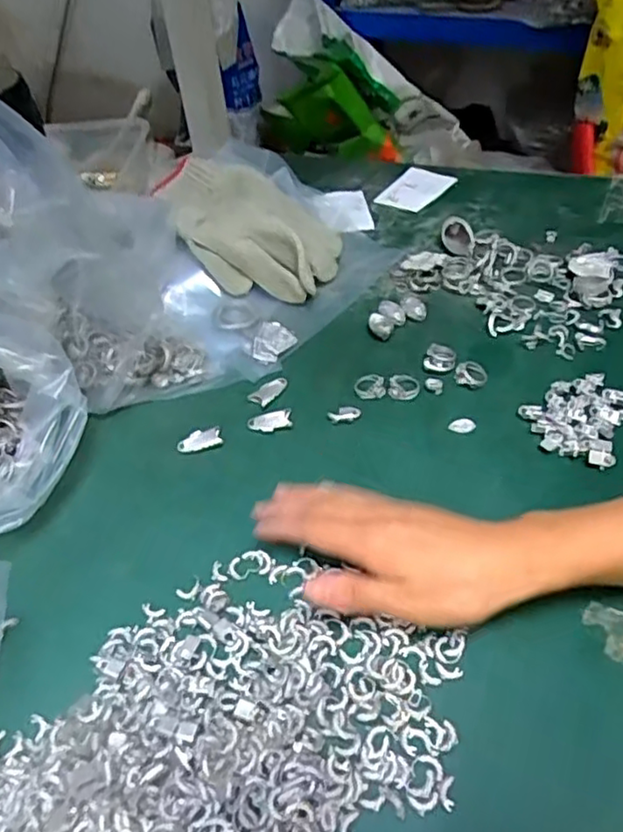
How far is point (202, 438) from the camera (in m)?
0.456
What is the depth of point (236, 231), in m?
0.550
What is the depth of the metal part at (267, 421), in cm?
46.3
